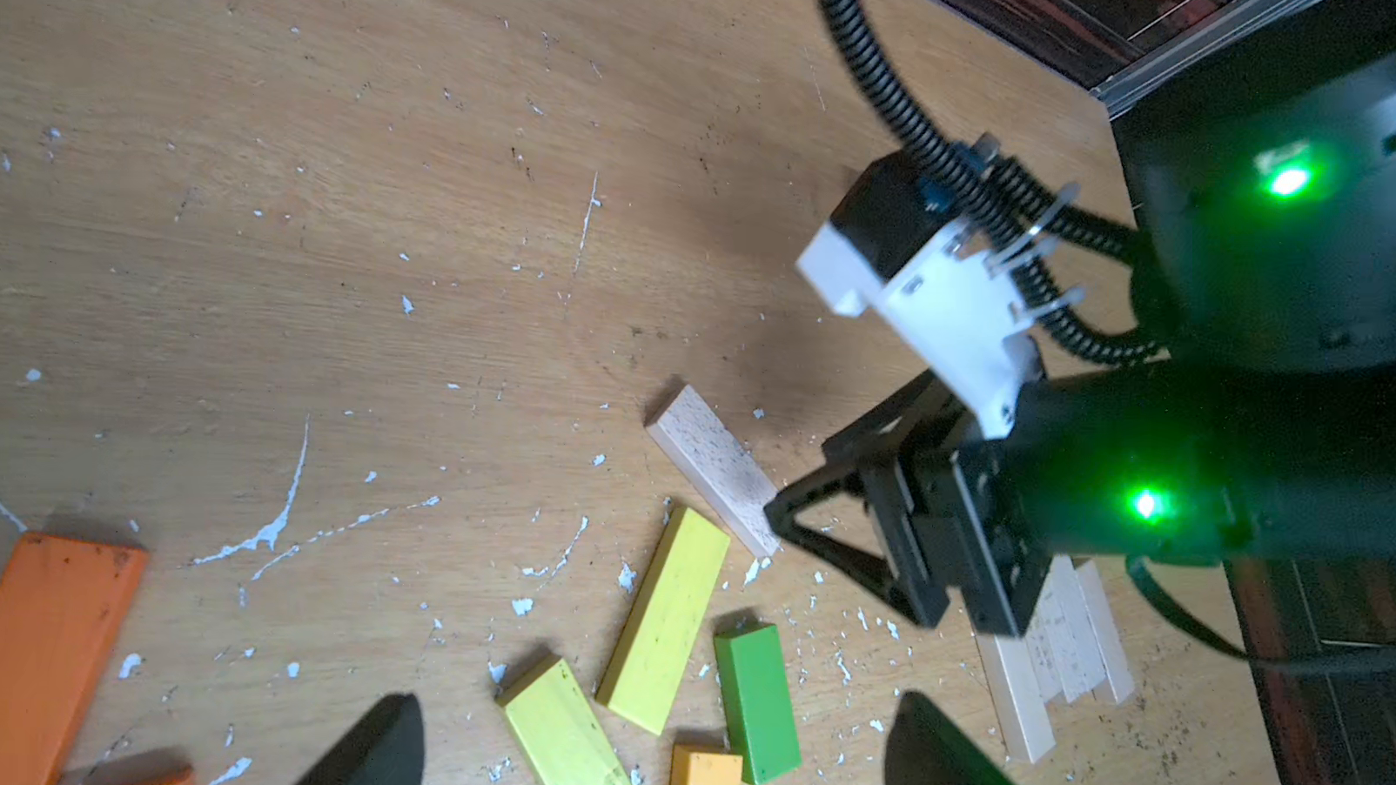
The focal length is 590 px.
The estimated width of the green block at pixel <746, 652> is 3.2cm.
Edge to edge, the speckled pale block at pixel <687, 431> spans 3.3cm.
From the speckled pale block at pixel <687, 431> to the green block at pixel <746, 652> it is 10.2cm.
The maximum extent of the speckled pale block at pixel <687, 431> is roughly 8.1cm.
